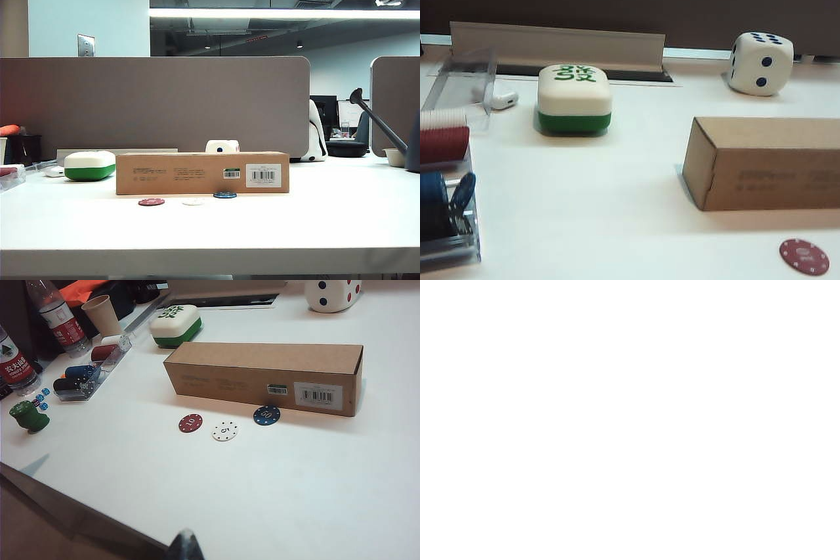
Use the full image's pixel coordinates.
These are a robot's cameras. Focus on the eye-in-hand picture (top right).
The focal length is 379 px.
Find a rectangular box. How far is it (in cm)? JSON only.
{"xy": [782, 162], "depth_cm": 33.7}
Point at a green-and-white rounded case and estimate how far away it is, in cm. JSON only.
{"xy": [573, 99], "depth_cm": 42.1}
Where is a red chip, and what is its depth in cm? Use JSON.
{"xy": [802, 255], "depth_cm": 31.3}
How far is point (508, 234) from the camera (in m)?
0.307
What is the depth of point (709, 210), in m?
0.353
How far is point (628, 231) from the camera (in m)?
0.321
